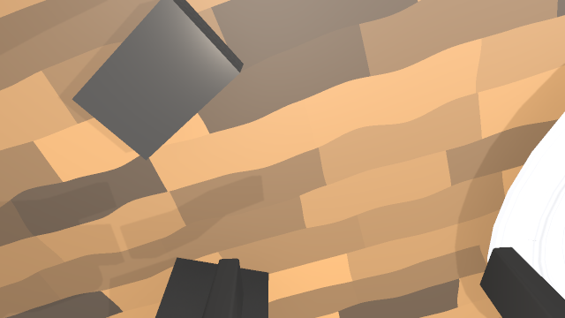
The distance from the camera to the block seen at column 159, row 77 is 0.130 m.
The z-distance from the camera to point column 441, row 139 is 0.168 m.
The camera's distance to point column 274, row 217 comes out to 0.187 m.
Point column 274, row 217 lies at a distance from the block seen at column 159, row 77 of about 0.098 m.
Point column 79, row 261 is at a depth of 0.197 m.
Between point column 375, row 298 and point column 413, row 72, the lens is nearest to point column 413, row 72.
